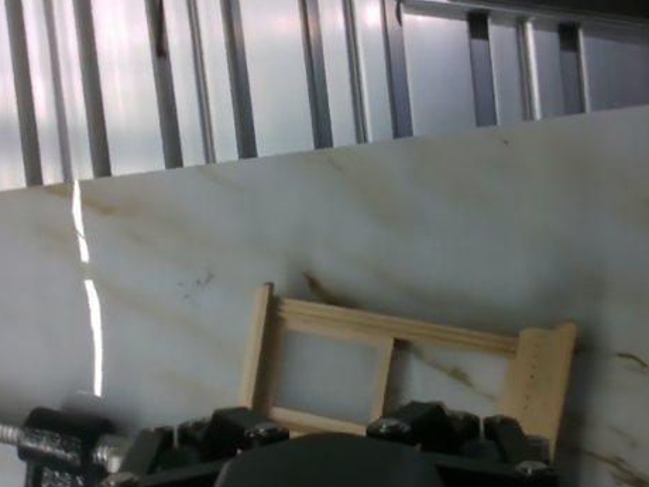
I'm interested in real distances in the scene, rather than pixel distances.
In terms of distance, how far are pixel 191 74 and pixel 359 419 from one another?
0.194 m

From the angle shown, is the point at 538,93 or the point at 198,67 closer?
the point at 538,93

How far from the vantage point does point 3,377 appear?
357 mm

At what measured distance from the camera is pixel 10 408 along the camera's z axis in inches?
14.06

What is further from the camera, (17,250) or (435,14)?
(17,250)

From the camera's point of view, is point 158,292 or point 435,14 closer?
point 435,14

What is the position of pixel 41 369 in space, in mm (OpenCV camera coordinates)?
(-153, 68, 352)

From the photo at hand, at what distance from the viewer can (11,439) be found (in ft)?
1.104

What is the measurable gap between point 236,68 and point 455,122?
11.3cm

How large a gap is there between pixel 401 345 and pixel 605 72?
0.159m

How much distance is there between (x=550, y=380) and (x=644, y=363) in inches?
1.98

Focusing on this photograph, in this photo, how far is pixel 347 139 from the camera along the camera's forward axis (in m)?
0.315

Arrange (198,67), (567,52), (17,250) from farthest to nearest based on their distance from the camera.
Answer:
(17,250), (198,67), (567,52)

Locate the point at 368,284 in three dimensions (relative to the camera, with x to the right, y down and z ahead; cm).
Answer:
(2.2, 2.0, 31.6)

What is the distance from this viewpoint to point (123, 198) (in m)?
0.337

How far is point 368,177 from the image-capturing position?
1.025ft

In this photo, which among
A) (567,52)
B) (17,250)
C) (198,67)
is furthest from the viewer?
(17,250)

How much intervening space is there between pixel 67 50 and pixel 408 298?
0.221 meters

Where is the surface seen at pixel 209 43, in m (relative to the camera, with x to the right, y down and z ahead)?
(-0.058, -0.102, 0.325)

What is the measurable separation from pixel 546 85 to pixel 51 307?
278mm

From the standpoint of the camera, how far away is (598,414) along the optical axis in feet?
0.981

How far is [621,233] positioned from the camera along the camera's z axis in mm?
292

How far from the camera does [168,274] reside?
1.100ft
